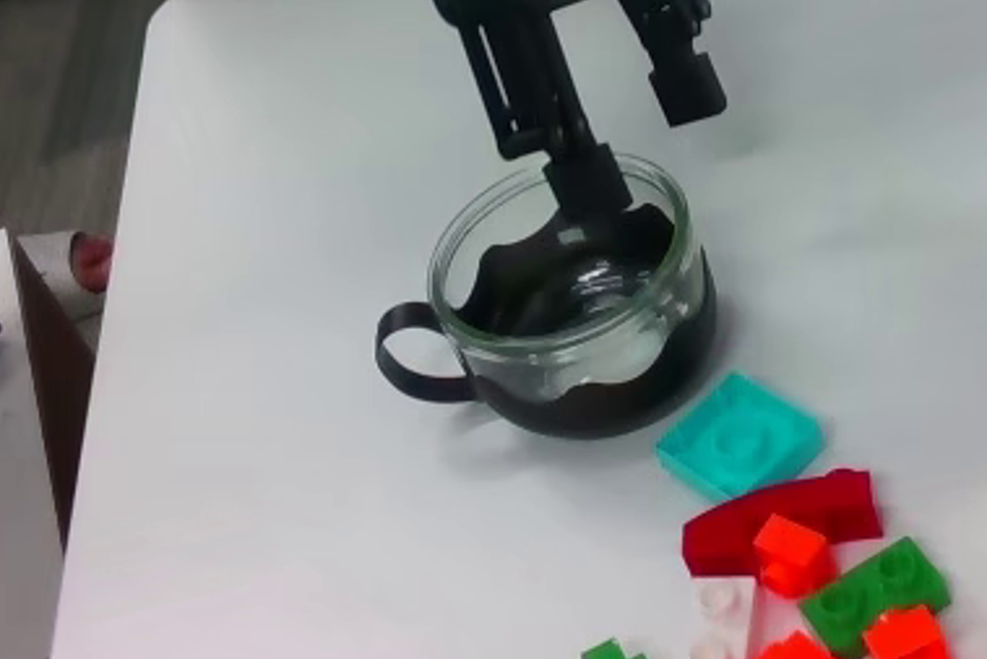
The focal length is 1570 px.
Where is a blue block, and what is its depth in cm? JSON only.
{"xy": [746, 438], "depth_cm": 40.5}
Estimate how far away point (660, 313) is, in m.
0.409
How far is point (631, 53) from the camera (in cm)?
57.1
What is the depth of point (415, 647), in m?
0.398
